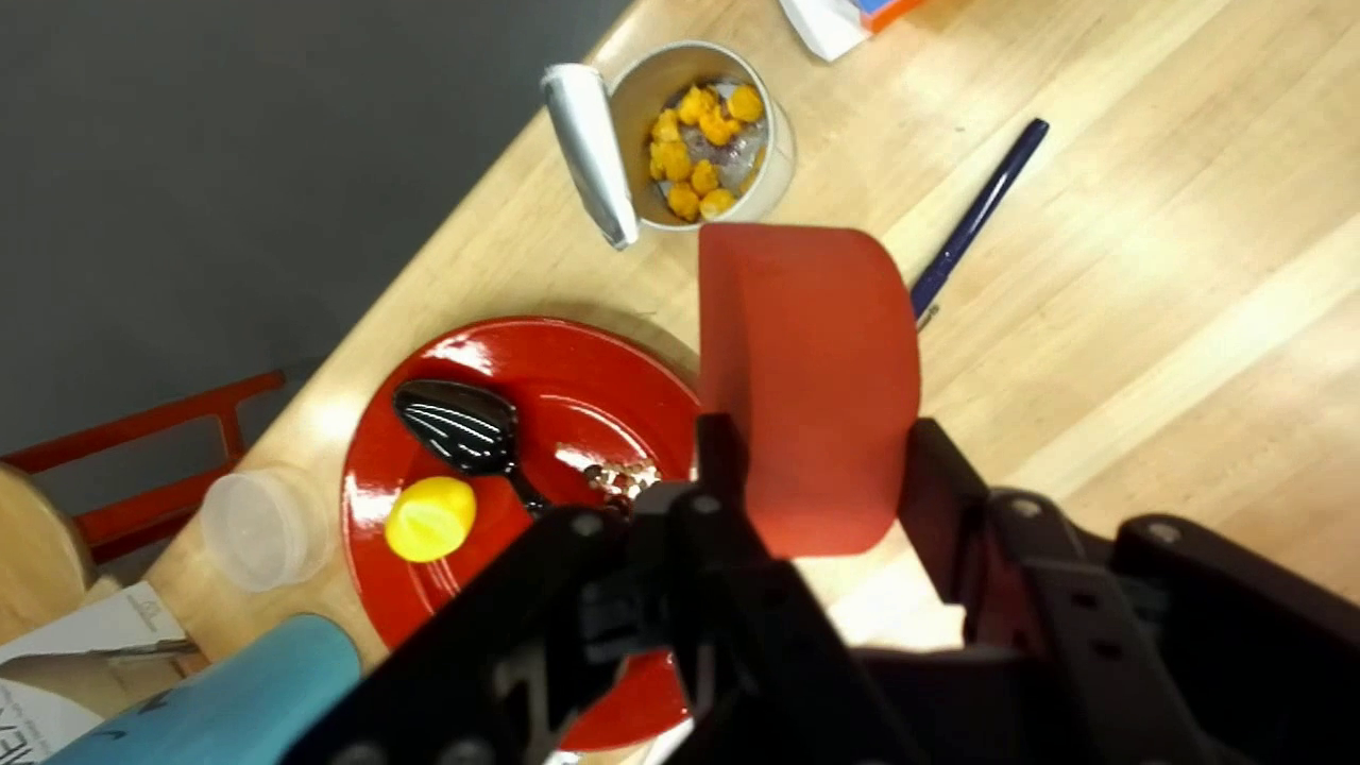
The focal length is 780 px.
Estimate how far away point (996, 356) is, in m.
0.398
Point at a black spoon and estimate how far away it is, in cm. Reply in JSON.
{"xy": [456, 425], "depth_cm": 45.2}
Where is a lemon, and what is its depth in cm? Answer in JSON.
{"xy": [429, 519], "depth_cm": 46.2}
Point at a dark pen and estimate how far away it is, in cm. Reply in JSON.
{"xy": [976, 218], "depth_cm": 38.3}
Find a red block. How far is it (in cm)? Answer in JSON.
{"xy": [816, 352], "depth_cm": 15.2}
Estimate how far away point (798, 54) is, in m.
0.402
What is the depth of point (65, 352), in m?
2.062
